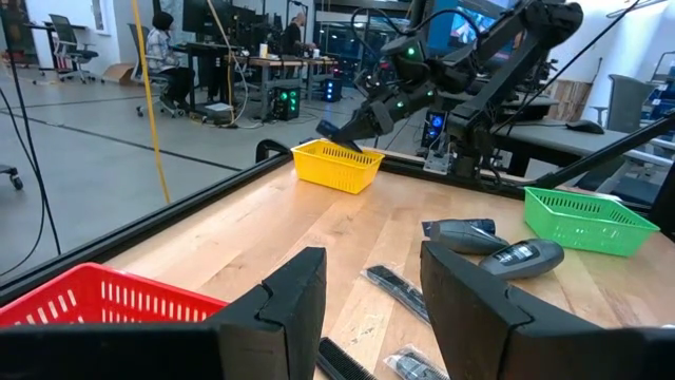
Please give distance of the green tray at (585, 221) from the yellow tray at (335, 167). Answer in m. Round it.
About 0.4 meters
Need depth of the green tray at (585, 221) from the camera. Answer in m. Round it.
About 0.5 meters
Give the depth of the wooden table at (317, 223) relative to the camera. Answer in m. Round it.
About 0.5 meters
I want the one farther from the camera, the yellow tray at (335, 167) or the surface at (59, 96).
The surface at (59, 96)
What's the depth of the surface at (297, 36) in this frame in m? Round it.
About 3.9 meters
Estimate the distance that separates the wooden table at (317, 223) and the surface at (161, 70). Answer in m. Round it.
About 3.7 meters
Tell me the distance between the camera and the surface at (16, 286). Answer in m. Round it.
About 0.3 meters
